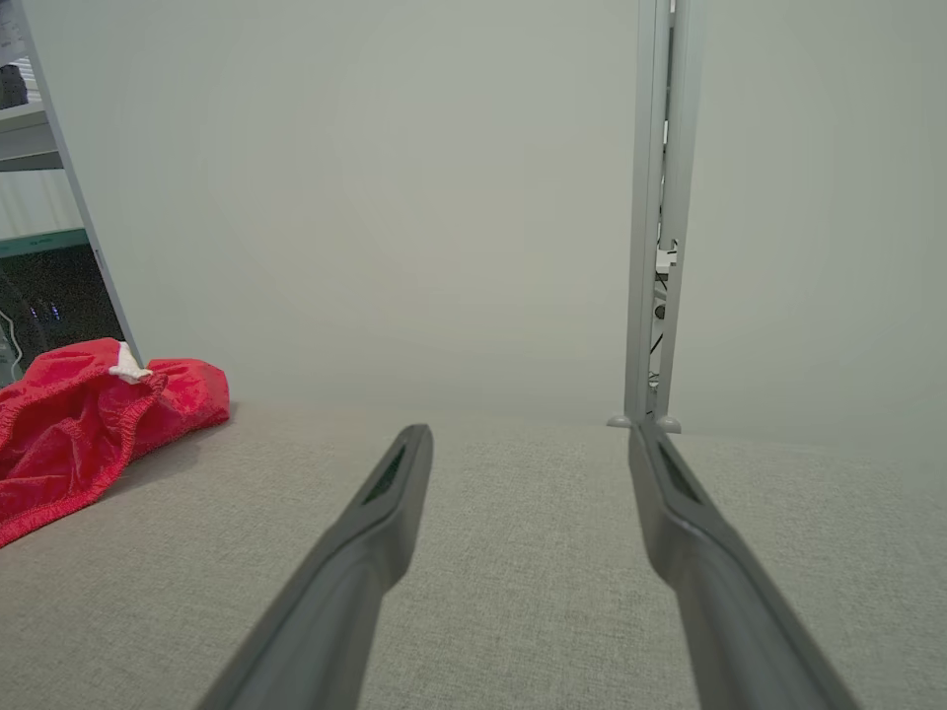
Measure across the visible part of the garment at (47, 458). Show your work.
True size ~ 10.2 cm
Endpoints: (4, 387), (79, 509)
Size in pixels = sqrt((79 - 4)**2 + (509 - 387)**2) = 143 px
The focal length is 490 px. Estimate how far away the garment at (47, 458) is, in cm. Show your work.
Distance from the camera = focal length * true size / size in pixels = 490 * 10.2 / 143 = 35.0 cm
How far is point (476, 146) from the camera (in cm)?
63.6
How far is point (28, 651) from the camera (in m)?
0.247
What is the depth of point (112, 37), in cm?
70.0
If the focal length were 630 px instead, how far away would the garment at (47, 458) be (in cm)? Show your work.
Distance from the camera = focal length * true size / size in pixels = 630 * 10.2 / 143 = 44.9 cm
